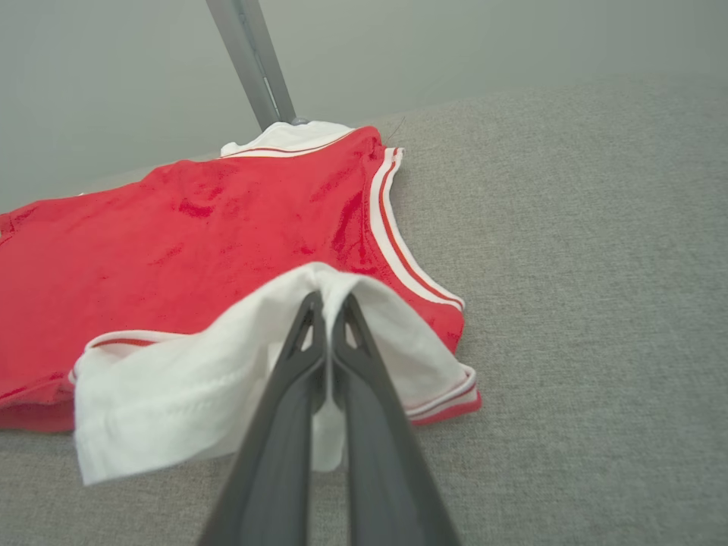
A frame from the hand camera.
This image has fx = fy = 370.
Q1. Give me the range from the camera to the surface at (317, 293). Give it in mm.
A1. approx. 100 millimetres

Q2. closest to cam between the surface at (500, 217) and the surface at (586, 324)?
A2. the surface at (586, 324)

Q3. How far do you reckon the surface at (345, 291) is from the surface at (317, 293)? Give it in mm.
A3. approx. 9 millimetres

